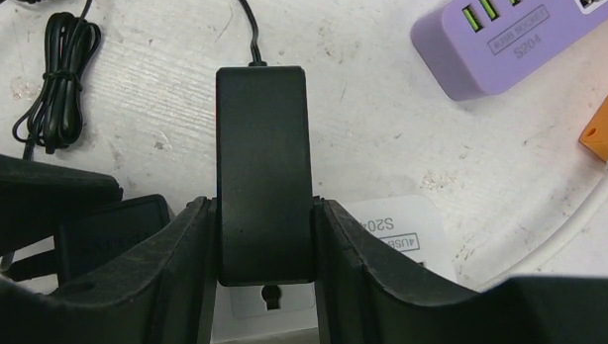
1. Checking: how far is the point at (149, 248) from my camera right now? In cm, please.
9.3 centimetres
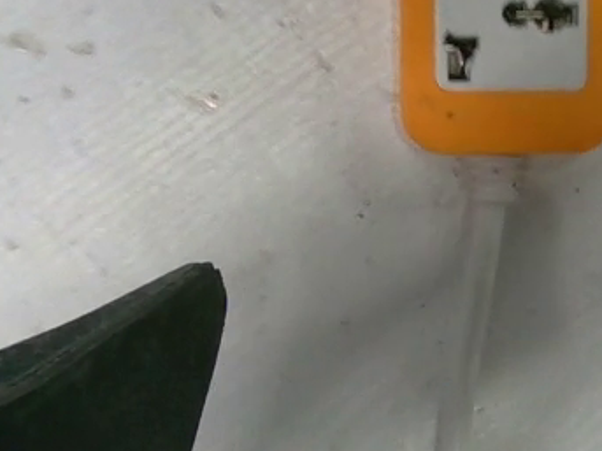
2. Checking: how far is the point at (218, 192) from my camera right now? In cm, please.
19.9 centimetres
